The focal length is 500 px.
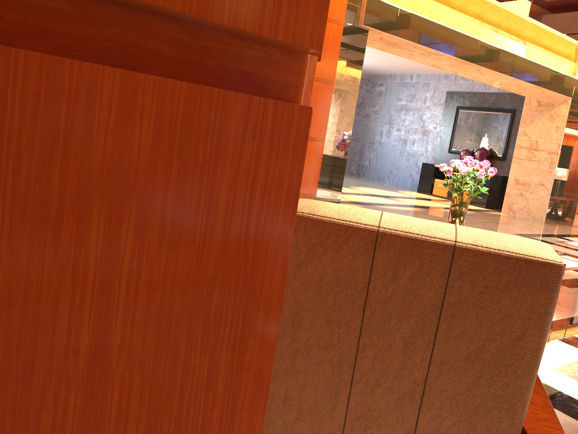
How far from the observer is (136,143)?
14.7 inches

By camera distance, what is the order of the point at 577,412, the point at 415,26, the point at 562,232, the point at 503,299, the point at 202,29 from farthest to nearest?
the point at 562,232, the point at 415,26, the point at 577,412, the point at 503,299, the point at 202,29

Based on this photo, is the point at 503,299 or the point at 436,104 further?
the point at 436,104

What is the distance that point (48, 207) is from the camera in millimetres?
347

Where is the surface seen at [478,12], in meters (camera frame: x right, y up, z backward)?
(3.21, 3.13, -8.47)

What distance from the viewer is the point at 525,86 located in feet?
33.0

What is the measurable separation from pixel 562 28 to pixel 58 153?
8.79 m

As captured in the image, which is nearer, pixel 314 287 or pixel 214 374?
pixel 214 374

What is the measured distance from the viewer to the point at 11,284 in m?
0.34

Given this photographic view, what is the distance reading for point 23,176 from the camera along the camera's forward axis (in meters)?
0.33

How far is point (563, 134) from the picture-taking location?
10.7 m

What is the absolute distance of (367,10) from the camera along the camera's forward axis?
6.99 m

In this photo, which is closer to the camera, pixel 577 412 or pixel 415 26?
pixel 577 412

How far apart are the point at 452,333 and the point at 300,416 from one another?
0.39 metres

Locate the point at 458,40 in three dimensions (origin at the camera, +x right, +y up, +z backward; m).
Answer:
(2.78, 2.56, -8.20)

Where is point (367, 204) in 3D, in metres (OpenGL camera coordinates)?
(1.47, -0.15, -9.41)

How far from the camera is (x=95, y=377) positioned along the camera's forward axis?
39 cm

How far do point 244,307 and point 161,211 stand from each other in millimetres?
125

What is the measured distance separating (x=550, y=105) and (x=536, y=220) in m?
2.55

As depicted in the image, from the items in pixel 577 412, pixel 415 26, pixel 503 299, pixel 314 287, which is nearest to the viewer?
pixel 503 299

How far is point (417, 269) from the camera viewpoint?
968mm

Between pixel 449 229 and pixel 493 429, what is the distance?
0.41 meters
